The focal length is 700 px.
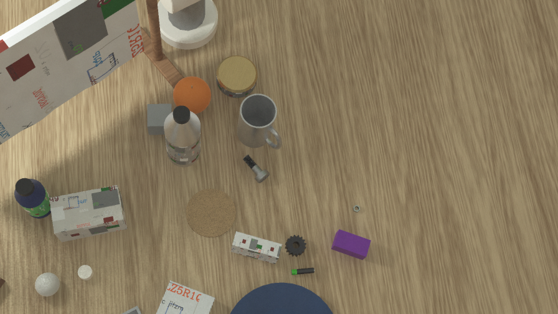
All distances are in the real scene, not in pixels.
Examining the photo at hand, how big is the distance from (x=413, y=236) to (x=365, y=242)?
0.115 metres

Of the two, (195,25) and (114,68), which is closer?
(114,68)

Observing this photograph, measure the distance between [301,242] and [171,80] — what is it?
0.428 metres

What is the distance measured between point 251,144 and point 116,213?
0.303m

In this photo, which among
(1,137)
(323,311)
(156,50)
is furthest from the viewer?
(156,50)

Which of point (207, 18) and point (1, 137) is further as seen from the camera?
point (207, 18)

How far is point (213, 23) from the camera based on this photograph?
4.793ft

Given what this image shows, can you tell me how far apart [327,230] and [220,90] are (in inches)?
14.29

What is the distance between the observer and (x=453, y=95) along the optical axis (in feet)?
4.946

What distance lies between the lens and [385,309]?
52.78 inches

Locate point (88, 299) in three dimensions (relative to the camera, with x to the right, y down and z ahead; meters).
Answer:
(-0.352, 0.263, 1.286)

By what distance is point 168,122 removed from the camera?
4.095 ft

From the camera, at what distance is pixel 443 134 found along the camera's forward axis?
1.475 m

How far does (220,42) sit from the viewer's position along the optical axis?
1487 millimetres

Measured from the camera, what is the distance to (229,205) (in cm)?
136.9

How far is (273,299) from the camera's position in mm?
1313

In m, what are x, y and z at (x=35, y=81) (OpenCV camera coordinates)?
(-0.405, -0.126, 1.160)
